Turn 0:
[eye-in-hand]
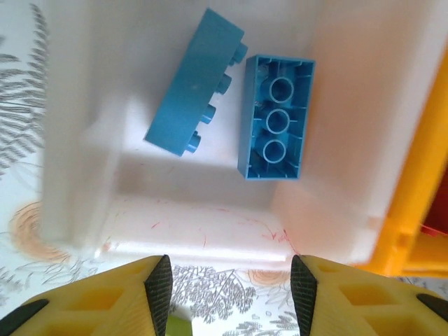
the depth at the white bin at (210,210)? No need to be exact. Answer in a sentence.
The camera is separated from the white bin at (210,210) by 17 centimeters.
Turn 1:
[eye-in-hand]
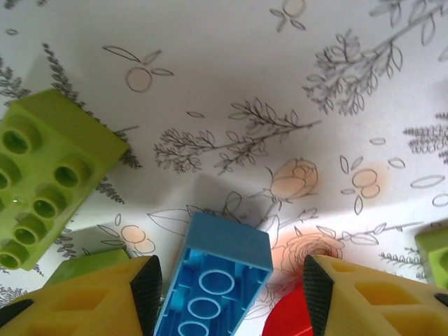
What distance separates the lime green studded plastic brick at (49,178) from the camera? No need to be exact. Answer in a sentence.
The lime green studded plastic brick at (49,178) appears at a camera distance of 9 centimeters.
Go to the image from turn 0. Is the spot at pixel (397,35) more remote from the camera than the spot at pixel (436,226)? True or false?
false
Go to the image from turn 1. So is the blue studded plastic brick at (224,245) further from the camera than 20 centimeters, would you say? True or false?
false
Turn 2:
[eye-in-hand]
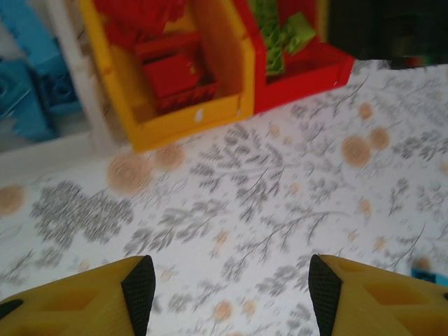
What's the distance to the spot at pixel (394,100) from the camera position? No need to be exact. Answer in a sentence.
Relative to the camera, the spot at pixel (394,100) sits at a depth of 36 centimeters.
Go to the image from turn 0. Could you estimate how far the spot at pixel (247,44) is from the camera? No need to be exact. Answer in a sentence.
The z-distance from the camera to the spot at pixel (247,44) is 15 centimeters.
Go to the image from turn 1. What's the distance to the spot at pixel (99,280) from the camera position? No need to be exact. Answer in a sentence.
The distance from the camera to the spot at pixel (99,280) is 7 centimeters.
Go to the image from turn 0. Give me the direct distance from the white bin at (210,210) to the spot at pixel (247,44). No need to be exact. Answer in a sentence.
The estimated distance from the spot at pixel (247,44) to the white bin at (210,210) is 10 centimeters.
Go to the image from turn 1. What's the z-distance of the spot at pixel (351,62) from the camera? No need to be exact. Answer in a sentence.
Measured from the camera, the spot at pixel (351,62) is 8 centimeters away.
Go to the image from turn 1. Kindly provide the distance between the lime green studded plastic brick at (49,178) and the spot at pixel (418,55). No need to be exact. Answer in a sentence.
The vector from the lime green studded plastic brick at (49,178) to the spot at pixel (418,55) has a length of 12 centimeters.
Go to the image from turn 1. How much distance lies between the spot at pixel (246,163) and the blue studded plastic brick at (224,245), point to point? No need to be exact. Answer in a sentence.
Between the spot at pixel (246,163) and the blue studded plastic brick at (224,245), the distance is 3 centimeters.
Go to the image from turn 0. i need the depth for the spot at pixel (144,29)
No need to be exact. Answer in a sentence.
The depth of the spot at pixel (144,29) is 14 centimeters.
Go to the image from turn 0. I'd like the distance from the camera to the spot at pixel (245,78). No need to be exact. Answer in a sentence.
The spot at pixel (245,78) has a depth from the camera of 15 centimeters.
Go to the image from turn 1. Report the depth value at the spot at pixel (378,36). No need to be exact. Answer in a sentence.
Looking through the camera, the spot at pixel (378,36) is about 8 centimeters away.
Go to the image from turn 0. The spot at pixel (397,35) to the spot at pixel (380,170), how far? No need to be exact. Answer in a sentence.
The actual distance between the spot at pixel (397,35) and the spot at pixel (380,170) is close to 5 centimeters.
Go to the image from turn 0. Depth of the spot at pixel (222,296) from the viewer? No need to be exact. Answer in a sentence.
The camera's distance to the spot at pixel (222,296) comes out to 20 centimeters.
